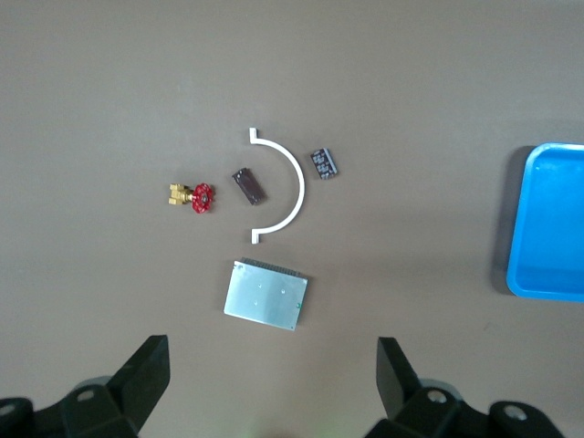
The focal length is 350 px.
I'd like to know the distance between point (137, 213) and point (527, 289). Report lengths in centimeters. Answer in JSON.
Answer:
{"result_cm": 70.6}
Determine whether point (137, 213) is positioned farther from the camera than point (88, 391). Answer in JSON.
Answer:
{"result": true}
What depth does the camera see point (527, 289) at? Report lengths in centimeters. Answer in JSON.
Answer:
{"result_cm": 60.9}
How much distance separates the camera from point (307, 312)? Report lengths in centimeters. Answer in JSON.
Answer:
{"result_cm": 66.0}
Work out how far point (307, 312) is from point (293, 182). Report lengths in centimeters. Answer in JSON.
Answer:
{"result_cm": 24.3}
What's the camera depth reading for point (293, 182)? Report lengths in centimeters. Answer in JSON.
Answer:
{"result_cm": 62.4}
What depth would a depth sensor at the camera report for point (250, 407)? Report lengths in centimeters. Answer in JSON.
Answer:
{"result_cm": 69.5}
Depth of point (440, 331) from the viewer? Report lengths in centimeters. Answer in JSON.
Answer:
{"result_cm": 65.6}
